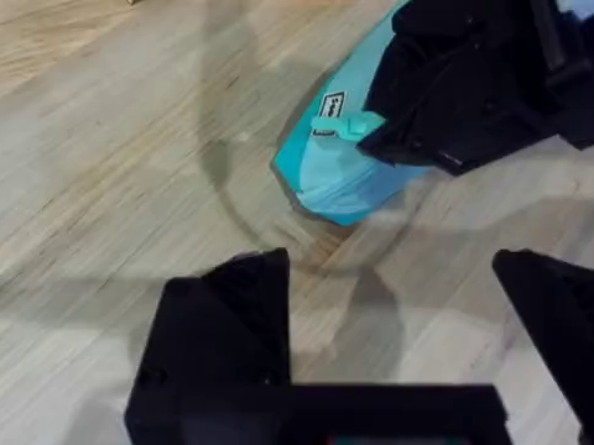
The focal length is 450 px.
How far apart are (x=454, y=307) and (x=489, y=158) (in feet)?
0.595

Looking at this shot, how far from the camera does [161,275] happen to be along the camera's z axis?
0.296 meters

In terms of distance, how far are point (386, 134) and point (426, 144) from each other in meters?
0.036

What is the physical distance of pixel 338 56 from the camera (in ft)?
1.224

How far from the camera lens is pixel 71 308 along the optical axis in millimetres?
276

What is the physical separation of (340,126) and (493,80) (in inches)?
4.39

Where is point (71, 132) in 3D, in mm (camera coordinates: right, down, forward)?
(-150, -60, 299)

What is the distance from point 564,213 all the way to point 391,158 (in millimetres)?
255

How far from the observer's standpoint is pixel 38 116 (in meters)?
0.295

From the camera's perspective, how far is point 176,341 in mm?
115

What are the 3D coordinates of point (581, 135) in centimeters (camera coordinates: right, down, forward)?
(11.6, -3.6, 18.6)

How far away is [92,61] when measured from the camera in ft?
1.028

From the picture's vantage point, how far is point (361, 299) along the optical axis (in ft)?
1.094

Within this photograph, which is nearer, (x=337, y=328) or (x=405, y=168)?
(x=405, y=168)

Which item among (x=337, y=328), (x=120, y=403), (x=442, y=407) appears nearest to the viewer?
(x=442, y=407)

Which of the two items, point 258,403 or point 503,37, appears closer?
point 258,403

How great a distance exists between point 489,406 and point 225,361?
0.192ft

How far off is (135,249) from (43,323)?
6.9 cm

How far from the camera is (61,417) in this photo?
0.262 metres

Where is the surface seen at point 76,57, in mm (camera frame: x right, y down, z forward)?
(-153, -114, 311)

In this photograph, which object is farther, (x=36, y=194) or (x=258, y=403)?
(x=36, y=194)

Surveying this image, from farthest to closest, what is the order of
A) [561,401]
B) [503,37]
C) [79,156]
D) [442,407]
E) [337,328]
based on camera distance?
[561,401]
[337,328]
[79,156]
[503,37]
[442,407]

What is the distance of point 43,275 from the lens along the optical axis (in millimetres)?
276
